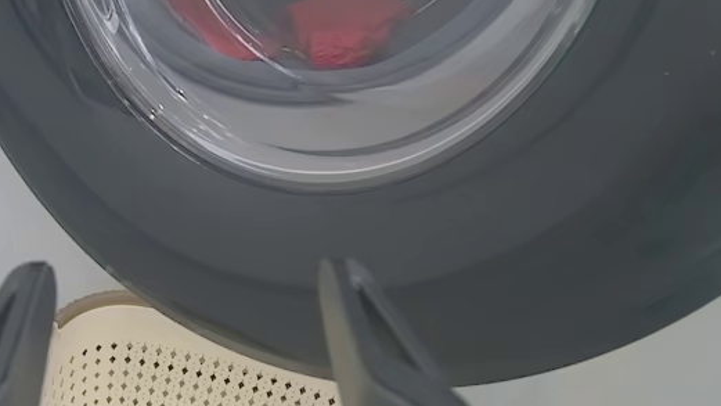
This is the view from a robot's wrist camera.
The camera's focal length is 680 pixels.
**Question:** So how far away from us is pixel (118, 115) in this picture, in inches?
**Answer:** 14.6

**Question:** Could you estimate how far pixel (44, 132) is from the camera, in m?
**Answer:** 0.363

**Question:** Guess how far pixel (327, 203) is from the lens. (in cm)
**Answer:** 39.2

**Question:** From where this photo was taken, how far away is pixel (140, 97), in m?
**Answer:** 0.380

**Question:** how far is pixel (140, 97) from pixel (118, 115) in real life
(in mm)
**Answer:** 18

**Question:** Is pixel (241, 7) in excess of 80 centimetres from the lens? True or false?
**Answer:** False.

